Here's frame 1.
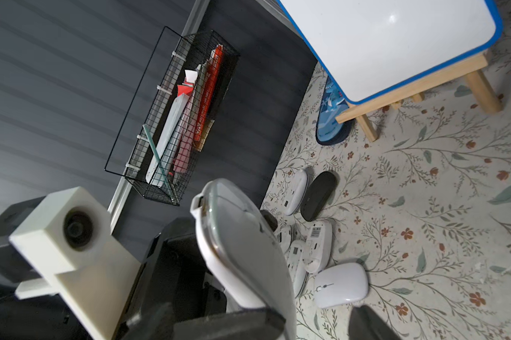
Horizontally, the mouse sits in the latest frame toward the right.
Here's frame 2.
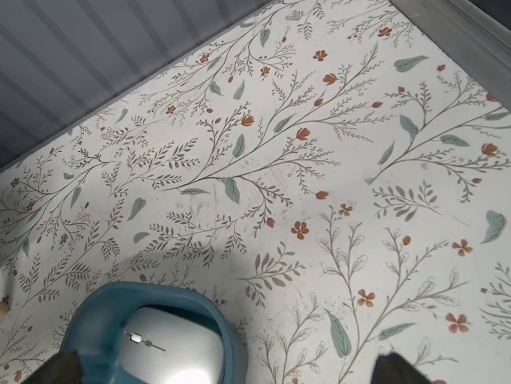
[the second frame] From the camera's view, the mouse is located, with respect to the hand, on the left.
